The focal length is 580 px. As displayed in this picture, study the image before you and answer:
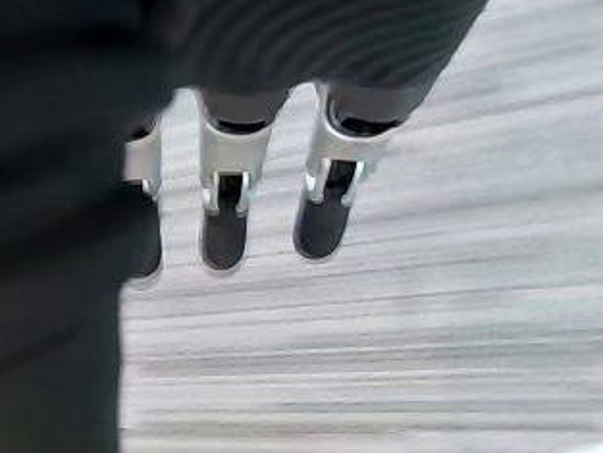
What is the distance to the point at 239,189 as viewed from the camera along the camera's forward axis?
0.589ft

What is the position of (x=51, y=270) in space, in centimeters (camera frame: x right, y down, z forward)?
(-2.4, 0.4, 5.4)

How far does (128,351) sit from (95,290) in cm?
63.6

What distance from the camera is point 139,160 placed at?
0.145 m

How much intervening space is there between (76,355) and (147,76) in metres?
0.031

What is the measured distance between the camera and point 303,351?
0.597m

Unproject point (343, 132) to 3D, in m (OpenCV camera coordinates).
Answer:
(0.009, -0.022, 0.149)

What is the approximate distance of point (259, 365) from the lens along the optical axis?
1.992 feet

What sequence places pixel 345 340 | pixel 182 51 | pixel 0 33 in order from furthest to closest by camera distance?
pixel 345 340 > pixel 182 51 > pixel 0 33

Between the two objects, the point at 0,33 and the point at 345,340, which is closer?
the point at 0,33

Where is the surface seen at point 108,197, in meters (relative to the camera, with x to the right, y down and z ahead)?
(-0.020, -0.003, 0.060)

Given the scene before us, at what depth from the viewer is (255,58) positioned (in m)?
0.093

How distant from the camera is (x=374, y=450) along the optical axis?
55.2 centimetres

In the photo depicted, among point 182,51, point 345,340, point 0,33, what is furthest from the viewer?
point 345,340

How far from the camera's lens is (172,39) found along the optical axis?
6.7 centimetres

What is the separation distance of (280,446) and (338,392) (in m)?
0.081

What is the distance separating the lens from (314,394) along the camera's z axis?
58.4 centimetres

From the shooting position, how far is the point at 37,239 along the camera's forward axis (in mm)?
53

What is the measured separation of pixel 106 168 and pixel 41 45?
0.014 m

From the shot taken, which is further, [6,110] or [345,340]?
[345,340]

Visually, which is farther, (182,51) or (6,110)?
(182,51)
